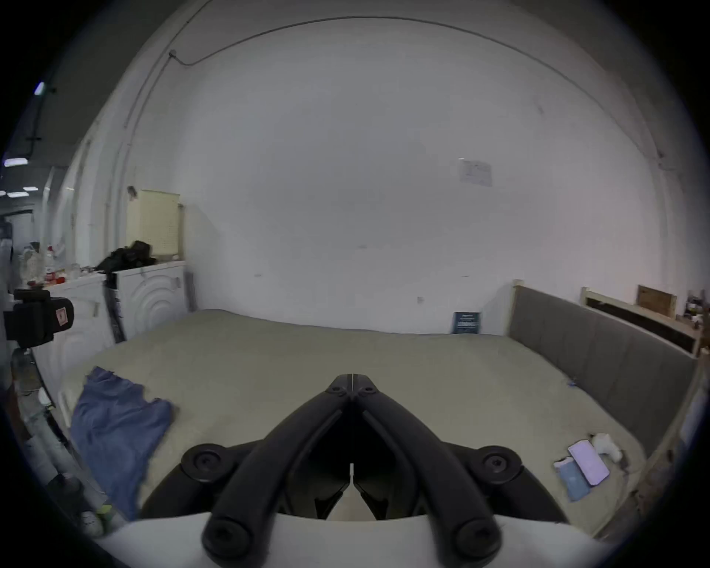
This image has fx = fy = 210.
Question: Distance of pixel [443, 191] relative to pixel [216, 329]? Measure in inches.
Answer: About 57.4 in.

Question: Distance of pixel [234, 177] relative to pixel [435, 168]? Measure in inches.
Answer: About 49.5 in.

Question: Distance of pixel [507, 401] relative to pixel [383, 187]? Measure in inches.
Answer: About 44.0 in.

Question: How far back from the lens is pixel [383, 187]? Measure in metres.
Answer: It's roughly 1.063 m from the lens.

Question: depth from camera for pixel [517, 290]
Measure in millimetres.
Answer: Pixel [517, 290] sits about 1011 mm away.

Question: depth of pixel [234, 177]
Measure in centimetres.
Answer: Depth: 112.4 cm.

